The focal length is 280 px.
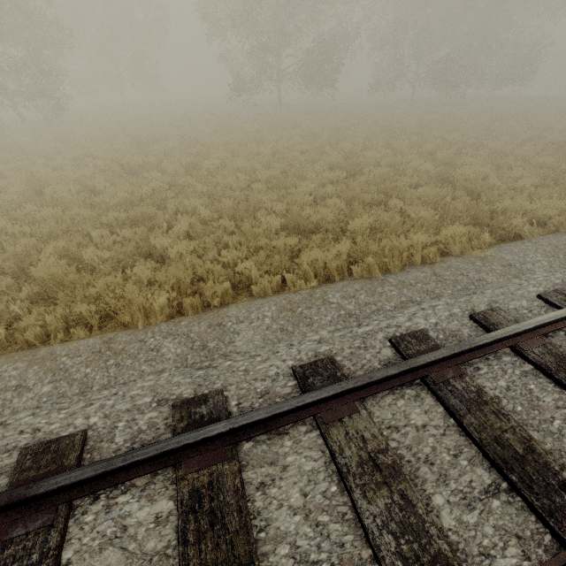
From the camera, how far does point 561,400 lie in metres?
2.74

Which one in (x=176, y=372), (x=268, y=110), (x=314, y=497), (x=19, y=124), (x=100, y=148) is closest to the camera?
(x=314, y=497)

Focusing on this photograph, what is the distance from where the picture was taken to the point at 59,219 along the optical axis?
21.2 ft

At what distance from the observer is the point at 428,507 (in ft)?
6.81

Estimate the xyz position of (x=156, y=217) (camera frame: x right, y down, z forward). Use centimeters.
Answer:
(-309, -159, 694)

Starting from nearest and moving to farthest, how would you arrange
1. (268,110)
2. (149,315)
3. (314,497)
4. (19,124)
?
(314,497) → (149,315) → (19,124) → (268,110)

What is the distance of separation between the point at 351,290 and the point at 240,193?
5.64 metres

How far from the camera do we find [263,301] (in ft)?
14.4

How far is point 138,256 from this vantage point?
5875mm

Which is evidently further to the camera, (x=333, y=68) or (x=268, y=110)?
(x=268, y=110)

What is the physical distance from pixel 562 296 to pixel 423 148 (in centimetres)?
1097

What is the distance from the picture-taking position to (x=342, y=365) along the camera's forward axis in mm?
3094

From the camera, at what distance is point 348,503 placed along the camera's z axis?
2.10 meters

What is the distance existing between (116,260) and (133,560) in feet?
16.7

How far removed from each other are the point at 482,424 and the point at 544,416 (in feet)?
2.18

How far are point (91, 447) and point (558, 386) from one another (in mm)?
4467

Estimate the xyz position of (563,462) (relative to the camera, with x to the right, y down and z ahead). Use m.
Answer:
(2.29, 1.47, 2.30)

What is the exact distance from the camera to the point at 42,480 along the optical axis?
6.69ft

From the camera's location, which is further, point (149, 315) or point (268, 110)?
point (268, 110)

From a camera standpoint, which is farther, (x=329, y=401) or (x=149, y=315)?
(x=149, y=315)

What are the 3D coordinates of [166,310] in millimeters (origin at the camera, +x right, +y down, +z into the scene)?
(-1710, 410, 4160)

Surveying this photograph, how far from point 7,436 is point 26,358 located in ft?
4.03

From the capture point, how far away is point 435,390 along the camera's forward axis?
2.77m
